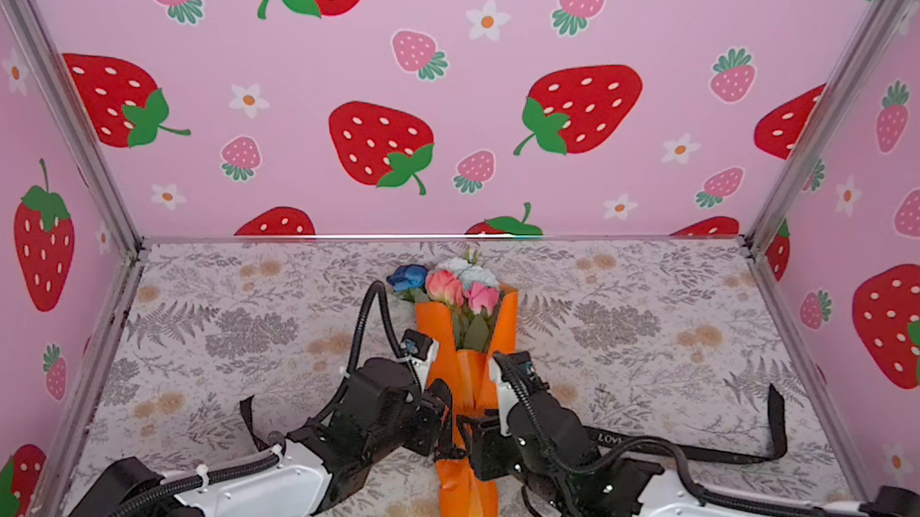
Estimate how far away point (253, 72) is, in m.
1.03
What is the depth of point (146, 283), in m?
1.18
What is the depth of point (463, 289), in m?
1.09
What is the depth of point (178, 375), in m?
1.06
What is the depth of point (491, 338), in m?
1.01
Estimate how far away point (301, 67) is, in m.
1.02
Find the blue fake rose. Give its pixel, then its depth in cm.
(411, 275), 111.9 cm
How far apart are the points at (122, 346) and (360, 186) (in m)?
0.49
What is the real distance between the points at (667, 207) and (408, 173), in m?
0.49
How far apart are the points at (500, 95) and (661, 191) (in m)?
0.37
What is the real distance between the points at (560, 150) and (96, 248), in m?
0.84
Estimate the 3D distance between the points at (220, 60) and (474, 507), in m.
0.76
